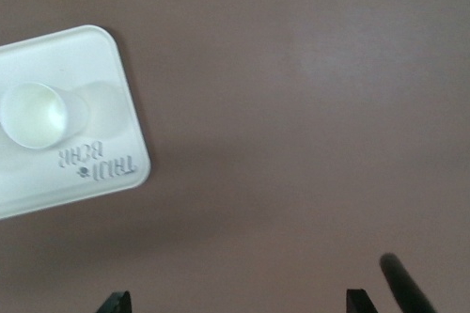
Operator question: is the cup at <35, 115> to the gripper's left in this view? Yep.
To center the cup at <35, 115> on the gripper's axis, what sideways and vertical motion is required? The gripper should go 28.5 centimetres to the left and 8.6 centimetres up.
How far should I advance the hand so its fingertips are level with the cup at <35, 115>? Roughly 32.6 centimetres.
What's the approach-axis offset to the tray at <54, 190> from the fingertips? 35.0 centimetres more.
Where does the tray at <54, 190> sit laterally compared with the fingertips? It's 28.0 centimetres to the left.
